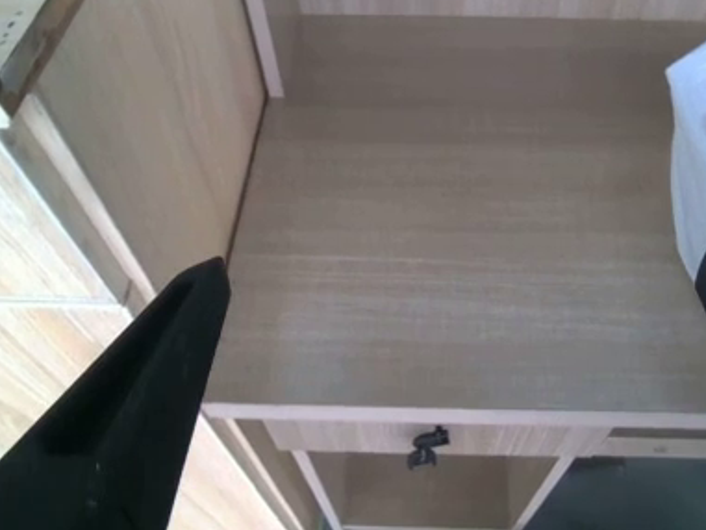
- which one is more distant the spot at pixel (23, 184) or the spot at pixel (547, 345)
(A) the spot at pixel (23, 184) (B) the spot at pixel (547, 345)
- B
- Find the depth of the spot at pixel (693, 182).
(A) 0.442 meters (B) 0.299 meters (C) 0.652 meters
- A
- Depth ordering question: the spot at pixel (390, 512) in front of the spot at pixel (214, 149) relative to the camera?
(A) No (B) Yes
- A
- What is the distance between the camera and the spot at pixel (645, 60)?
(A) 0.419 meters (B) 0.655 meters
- B
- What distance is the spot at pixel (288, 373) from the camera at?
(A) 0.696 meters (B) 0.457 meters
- B
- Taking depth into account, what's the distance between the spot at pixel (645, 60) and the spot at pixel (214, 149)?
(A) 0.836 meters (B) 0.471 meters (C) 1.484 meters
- B
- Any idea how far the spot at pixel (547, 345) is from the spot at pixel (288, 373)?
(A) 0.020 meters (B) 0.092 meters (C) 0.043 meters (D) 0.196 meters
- D
